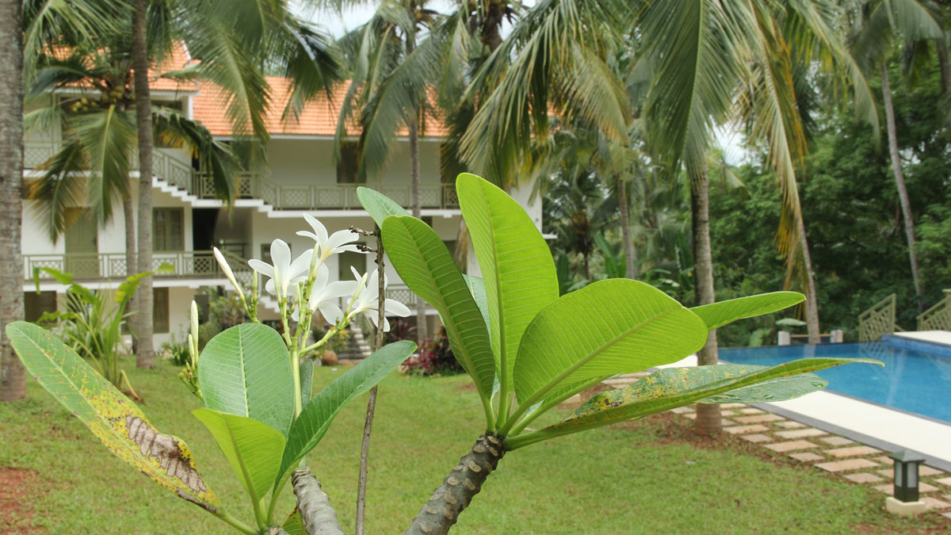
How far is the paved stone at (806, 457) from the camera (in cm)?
621.1
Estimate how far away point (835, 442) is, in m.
6.730
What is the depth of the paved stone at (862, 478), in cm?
563.3
